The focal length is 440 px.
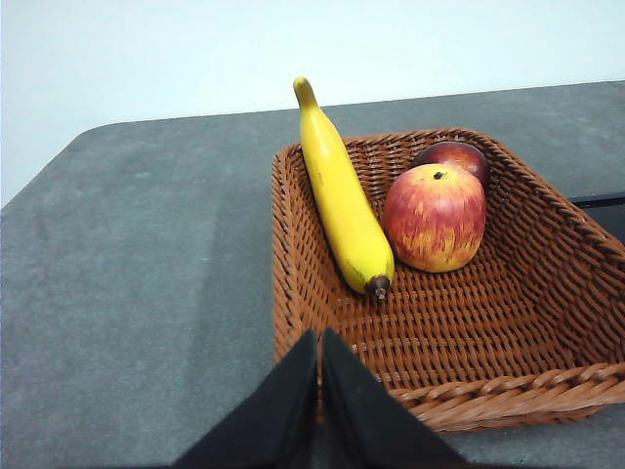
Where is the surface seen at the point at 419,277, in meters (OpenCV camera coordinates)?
(0.072, 0.031, 0.318)

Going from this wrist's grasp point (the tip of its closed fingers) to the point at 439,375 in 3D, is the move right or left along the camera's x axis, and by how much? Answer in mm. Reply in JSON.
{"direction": "right", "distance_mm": 66}

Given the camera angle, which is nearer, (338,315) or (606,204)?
(338,315)

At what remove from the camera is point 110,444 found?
234 mm

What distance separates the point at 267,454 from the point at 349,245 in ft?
0.73

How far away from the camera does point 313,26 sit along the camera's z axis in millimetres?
643

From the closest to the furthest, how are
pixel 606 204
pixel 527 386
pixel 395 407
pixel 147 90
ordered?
pixel 395 407, pixel 527 386, pixel 606 204, pixel 147 90

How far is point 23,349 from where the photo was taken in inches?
11.64

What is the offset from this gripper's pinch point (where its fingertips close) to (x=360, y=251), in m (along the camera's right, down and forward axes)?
(0.025, -0.019, 0.159)

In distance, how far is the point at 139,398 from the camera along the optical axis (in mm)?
258

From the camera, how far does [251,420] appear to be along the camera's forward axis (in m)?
0.08

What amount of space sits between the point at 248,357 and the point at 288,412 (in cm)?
20.7

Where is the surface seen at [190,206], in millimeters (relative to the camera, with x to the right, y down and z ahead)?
(-131, -29, 453)

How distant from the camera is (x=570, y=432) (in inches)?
8.81

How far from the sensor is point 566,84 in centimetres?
73.3

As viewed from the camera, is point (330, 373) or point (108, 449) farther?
point (108, 449)

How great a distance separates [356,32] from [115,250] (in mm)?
469

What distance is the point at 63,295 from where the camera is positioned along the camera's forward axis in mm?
342

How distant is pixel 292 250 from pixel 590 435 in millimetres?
181

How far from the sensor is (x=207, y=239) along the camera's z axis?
397 millimetres

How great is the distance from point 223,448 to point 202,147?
56.5cm

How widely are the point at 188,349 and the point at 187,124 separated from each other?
478 millimetres

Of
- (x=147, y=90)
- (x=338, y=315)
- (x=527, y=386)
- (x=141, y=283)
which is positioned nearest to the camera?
(x=527, y=386)

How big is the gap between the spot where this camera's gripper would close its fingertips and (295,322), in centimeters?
9.1

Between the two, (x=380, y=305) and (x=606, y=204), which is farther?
(x=606, y=204)

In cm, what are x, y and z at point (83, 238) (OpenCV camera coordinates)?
(-21.7, 0.4, 41.0)

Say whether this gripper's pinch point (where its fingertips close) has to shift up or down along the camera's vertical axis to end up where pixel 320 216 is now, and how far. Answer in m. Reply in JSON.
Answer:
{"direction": "up", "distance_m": 0.044}
